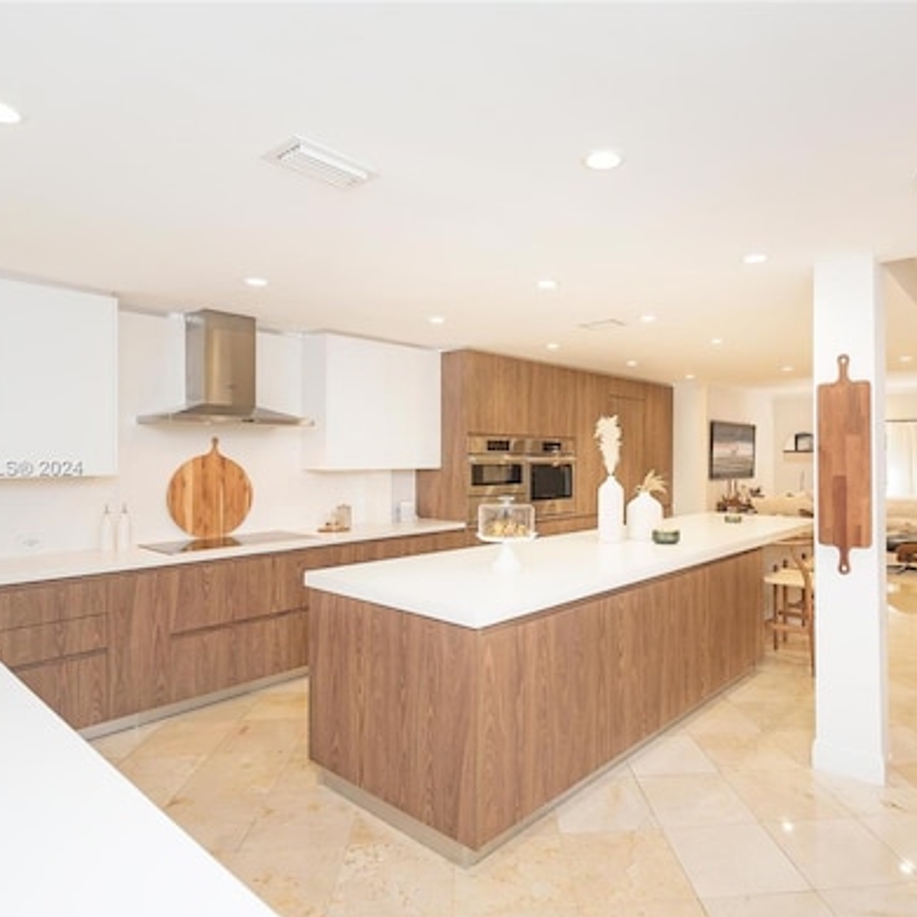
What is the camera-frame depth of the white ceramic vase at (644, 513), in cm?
384.4
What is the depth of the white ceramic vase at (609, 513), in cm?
373.8
